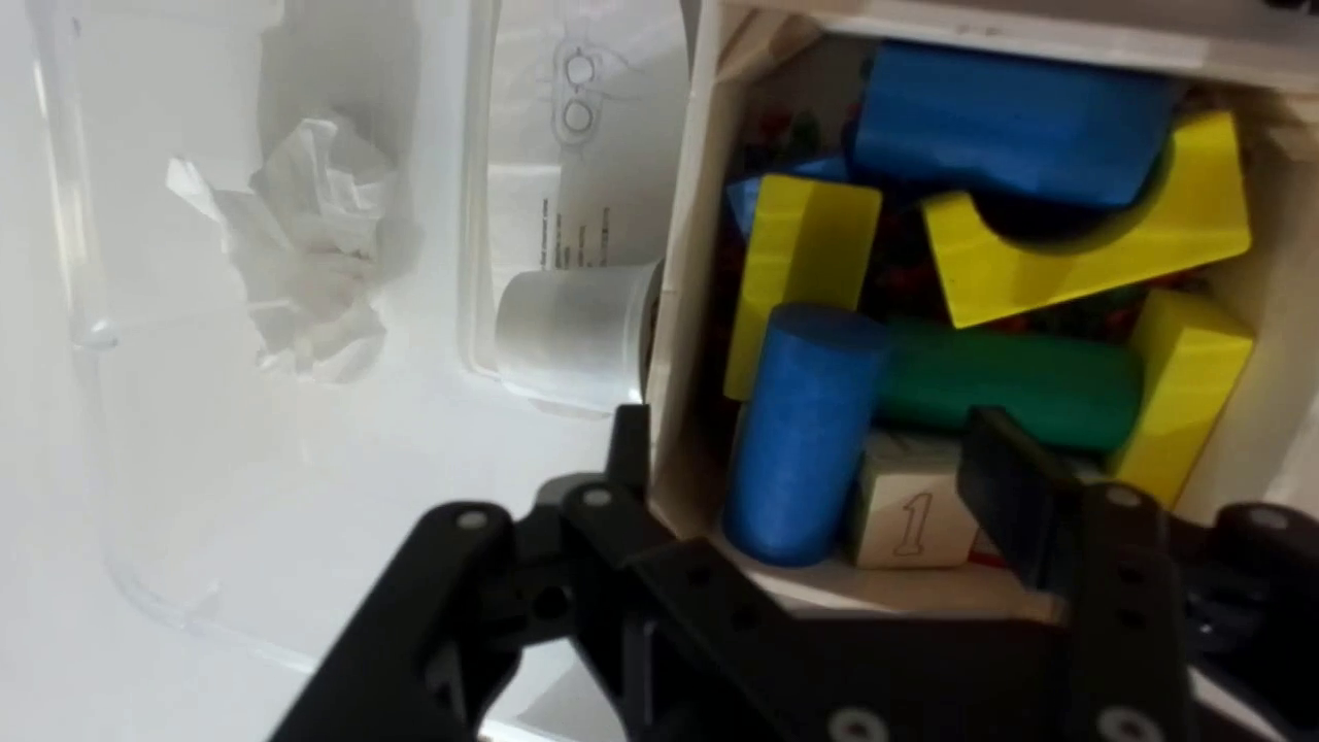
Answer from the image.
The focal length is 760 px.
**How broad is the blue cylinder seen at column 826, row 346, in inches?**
1.1 in

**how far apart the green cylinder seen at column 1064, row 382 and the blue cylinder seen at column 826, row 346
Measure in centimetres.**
6.4 cm

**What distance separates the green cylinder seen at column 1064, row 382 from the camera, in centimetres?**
18.4 cm

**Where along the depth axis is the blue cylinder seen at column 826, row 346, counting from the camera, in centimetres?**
16.7 cm

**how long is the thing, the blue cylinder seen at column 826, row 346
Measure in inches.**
2.6 in

